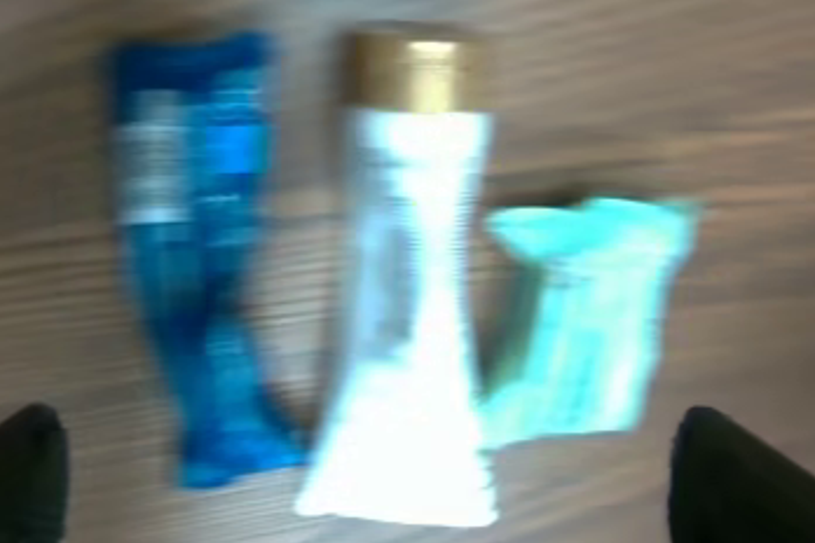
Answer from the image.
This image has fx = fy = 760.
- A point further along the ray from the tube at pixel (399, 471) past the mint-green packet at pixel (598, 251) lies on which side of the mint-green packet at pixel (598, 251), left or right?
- right
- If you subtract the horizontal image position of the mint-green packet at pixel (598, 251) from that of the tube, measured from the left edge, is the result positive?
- no
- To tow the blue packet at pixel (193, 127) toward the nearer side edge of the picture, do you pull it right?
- no
